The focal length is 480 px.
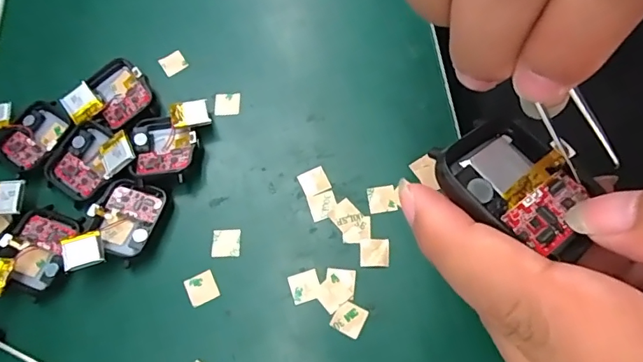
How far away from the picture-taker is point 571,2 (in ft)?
0.335

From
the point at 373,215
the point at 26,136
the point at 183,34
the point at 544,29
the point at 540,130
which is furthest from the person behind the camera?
the point at 183,34

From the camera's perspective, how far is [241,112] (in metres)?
0.298

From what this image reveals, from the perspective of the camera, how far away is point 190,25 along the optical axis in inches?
13.15

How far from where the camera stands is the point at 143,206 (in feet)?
0.882

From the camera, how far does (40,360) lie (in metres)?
0.245

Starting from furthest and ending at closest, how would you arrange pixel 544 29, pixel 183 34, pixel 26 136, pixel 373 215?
pixel 183 34, pixel 26 136, pixel 373 215, pixel 544 29

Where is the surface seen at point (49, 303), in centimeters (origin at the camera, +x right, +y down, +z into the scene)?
(-14.4, 6.5, 25.4)

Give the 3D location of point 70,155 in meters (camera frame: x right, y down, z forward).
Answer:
(-0.147, -0.015, 0.282)

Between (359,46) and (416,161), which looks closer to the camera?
(416,161)

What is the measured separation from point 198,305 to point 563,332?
0.193 m

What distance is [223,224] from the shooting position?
27.0cm

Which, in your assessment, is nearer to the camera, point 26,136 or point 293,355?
point 293,355

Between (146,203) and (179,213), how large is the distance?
0.062 ft

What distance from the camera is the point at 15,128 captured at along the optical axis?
292 mm

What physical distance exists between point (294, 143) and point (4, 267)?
168 mm

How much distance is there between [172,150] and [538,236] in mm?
212

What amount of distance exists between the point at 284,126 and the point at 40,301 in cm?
16.4

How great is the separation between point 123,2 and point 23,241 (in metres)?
0.181

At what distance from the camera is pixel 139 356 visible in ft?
0.795

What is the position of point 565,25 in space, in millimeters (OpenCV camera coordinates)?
(54, -34, 106)

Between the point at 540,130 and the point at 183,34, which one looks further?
the point at 183,34

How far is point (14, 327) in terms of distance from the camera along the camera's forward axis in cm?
25.1
